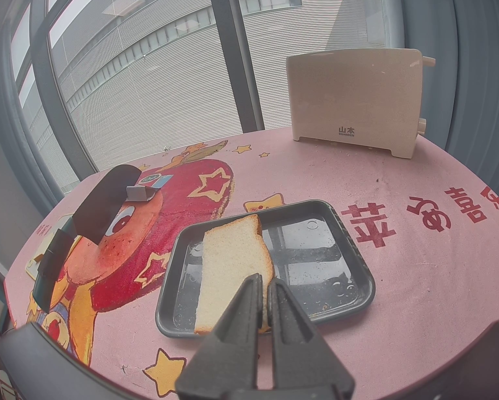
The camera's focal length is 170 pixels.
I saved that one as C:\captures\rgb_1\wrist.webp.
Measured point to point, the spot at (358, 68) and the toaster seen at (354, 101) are 5 cm apart.
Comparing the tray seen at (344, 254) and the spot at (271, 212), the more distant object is the spot at (271, 212).
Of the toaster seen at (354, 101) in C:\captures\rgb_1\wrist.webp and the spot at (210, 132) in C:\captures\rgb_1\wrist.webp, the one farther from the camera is the spot at (210, 132) in C:\captures\rgb_1\wrist.webp.
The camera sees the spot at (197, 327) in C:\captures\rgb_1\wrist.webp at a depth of 8 cm.
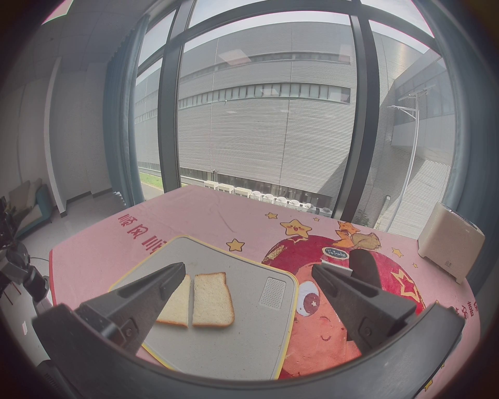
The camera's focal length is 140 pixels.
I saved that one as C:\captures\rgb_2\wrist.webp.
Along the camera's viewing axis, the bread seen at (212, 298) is 15 cm out.
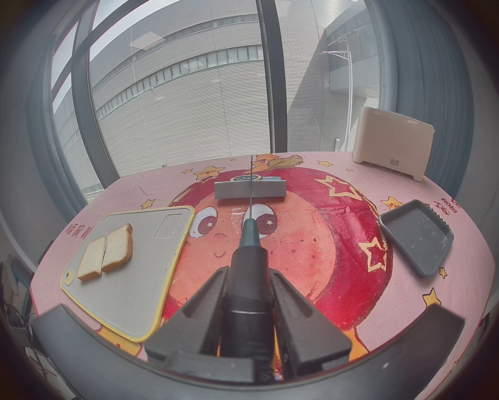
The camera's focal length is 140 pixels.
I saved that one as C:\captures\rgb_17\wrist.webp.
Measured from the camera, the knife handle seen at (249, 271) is 6 cm away.
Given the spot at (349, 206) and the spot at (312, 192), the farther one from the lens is the spot at (312, 192).
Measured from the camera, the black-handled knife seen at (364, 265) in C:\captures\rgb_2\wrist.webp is 16 cm away.
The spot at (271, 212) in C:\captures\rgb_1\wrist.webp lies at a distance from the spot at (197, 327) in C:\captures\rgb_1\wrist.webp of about 11 cm.
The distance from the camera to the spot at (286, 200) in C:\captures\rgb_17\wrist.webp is 21 cm.
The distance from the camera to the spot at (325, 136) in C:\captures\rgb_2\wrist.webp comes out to 65 cm.
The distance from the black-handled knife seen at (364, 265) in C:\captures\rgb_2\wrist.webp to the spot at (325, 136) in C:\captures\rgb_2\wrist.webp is 71 cm.
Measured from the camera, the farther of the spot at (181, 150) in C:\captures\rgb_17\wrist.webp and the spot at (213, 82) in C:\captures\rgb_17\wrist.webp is the spot at (181, 150) in C:\captures\rgb_17\wrist.webp.
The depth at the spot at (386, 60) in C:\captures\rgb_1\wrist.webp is 13 cm.
